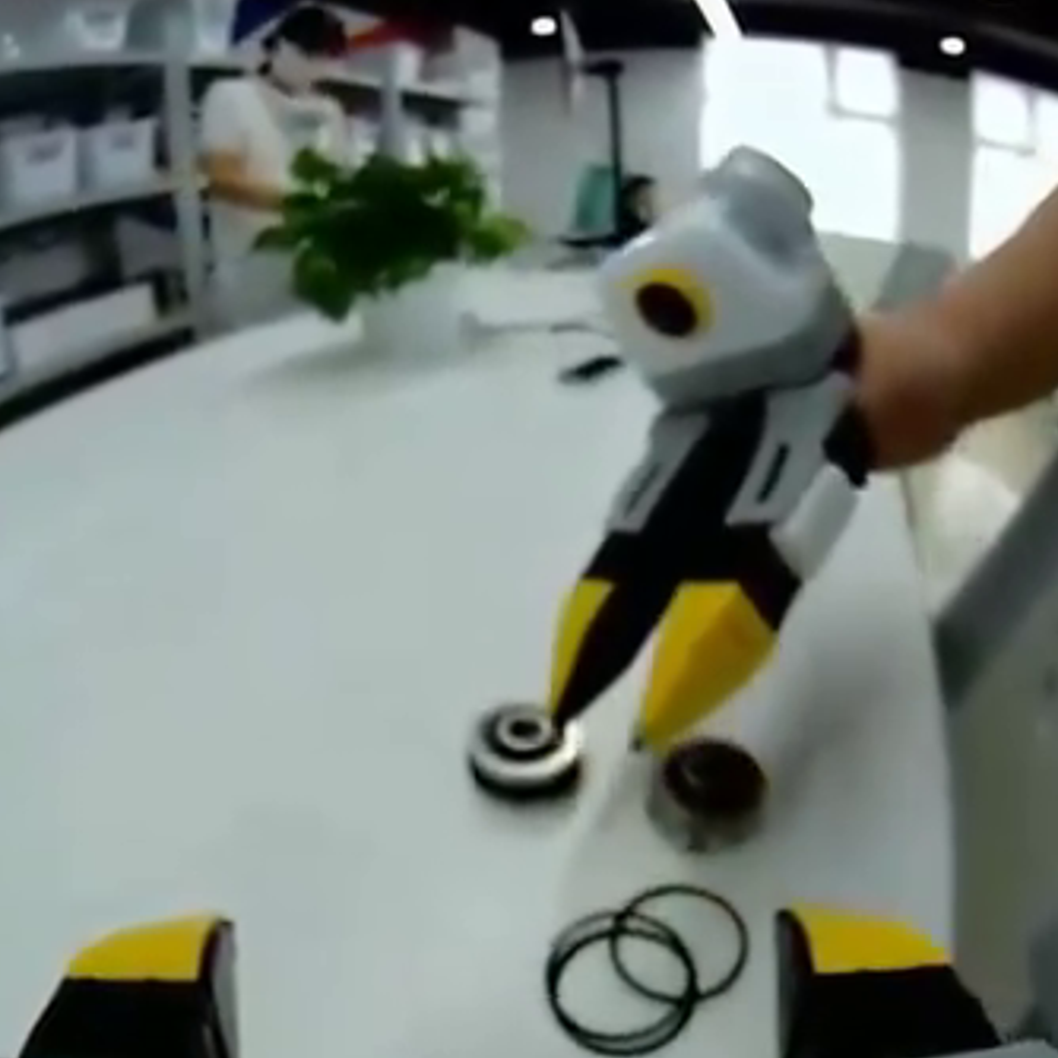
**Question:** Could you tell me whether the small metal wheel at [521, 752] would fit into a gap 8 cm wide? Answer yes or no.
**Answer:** Yes.

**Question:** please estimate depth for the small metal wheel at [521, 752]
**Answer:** Approx. 23.4 cm.

